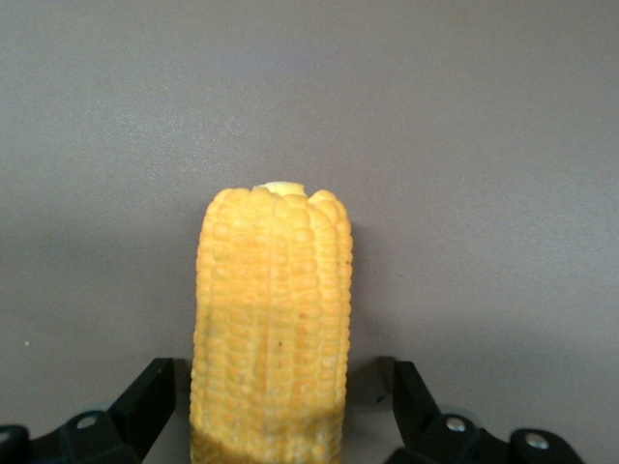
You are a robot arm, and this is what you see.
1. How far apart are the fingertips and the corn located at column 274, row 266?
77 mm.
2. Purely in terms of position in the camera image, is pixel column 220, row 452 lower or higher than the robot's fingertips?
Lower.
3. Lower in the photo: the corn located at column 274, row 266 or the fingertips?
The fingertips.
